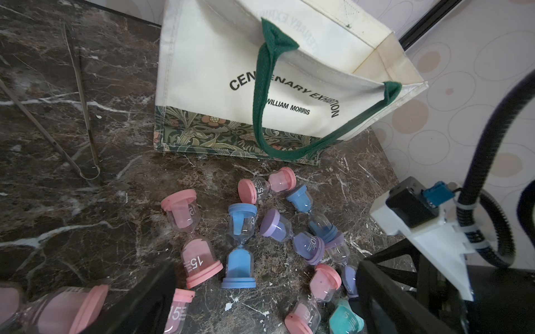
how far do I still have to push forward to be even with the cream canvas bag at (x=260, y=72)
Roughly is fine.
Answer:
12 cm.
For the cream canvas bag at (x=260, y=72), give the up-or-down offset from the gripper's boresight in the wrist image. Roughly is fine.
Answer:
8 cm up.
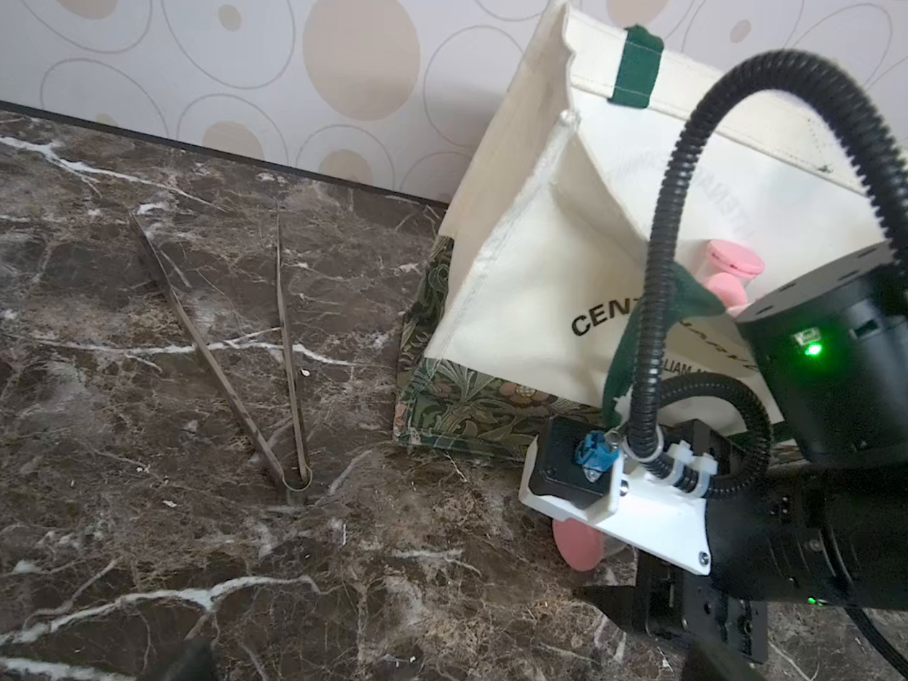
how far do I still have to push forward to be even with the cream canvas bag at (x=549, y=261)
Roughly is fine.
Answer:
18 cm.
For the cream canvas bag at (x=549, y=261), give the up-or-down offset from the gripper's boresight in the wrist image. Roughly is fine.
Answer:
3 cm up.
